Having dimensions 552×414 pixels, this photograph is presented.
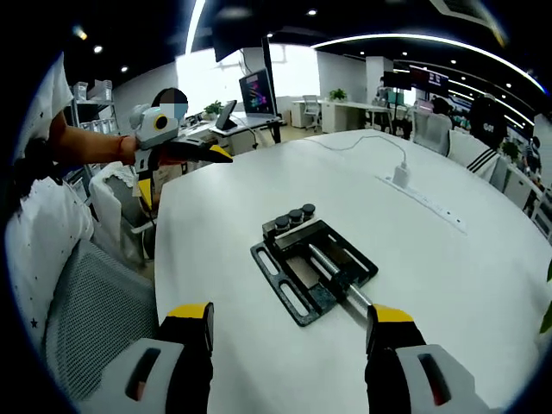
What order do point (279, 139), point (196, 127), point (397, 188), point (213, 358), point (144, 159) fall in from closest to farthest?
point (213, 358), point (144, 159), point (397, 188), point (279, 139), point (196, 127)

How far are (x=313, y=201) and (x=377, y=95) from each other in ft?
14.06

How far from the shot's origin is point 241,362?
15.7cm

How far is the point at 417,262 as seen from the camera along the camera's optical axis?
0.24 meters

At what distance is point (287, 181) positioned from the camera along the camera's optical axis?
0.47 m

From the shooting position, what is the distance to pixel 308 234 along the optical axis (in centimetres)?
25.1

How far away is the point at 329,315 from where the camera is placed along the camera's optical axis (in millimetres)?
200

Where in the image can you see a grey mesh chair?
(95, 319)

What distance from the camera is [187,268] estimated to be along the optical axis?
0.27 m

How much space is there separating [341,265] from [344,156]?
482mm

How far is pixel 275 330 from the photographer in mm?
190

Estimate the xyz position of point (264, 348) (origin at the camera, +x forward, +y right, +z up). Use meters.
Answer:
(0.172, -0.023, -0.150)

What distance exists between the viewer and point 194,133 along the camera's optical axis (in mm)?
1636

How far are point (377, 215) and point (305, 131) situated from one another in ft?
13.69

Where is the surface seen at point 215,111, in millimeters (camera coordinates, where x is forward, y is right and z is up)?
(2476, -1138, 1760)

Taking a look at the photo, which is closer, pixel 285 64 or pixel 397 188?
pixel 397 188

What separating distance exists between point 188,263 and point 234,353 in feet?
0.58

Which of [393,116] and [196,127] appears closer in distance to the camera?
[196,127]
